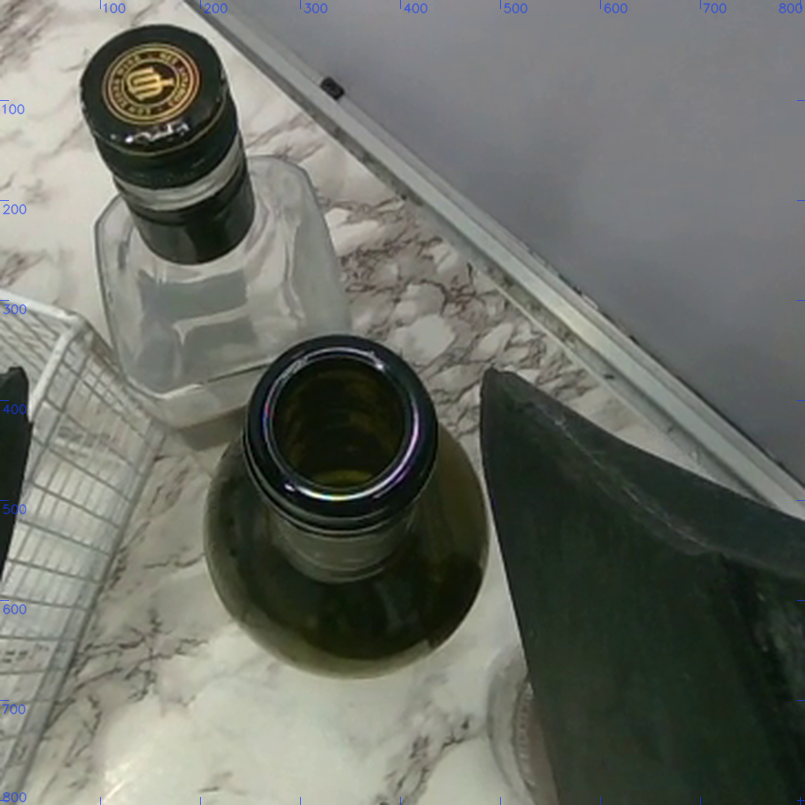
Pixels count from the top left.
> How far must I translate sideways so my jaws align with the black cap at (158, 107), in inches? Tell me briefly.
Approximately 0.7 inches left.
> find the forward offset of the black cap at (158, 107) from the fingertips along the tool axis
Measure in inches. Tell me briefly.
1.8 inches ahead.
